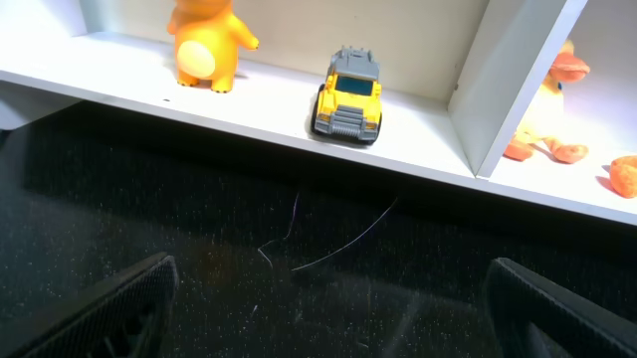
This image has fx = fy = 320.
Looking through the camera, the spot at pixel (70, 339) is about 6.0 centimeters away.
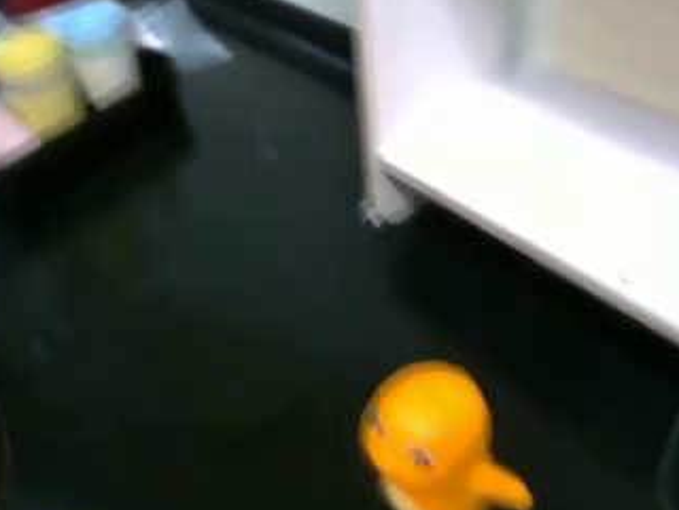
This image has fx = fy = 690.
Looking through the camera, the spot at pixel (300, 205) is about 69.4 centimeters away.
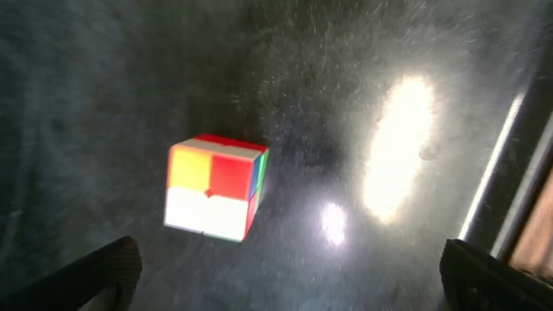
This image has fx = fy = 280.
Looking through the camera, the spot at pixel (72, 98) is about 22.2 centimeters away.
